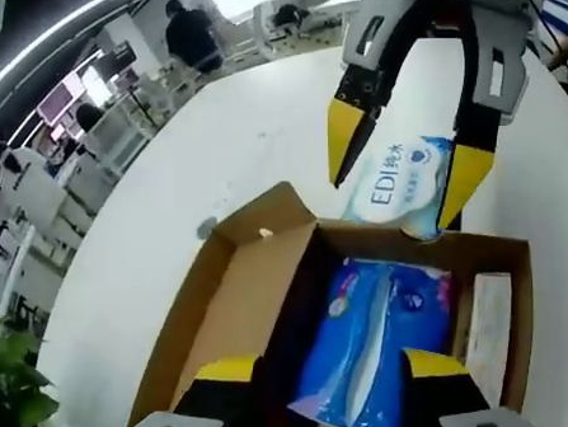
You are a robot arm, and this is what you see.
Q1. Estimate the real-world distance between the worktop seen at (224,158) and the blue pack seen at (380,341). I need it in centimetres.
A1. Around 44.7 cm

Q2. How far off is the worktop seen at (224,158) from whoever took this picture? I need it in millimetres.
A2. Around 514 mm

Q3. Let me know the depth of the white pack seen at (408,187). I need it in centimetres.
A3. Around 21.1 cm

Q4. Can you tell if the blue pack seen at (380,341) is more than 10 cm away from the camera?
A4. Yep

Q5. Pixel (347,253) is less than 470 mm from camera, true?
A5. Yep

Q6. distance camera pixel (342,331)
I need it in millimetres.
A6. Around 168 mm

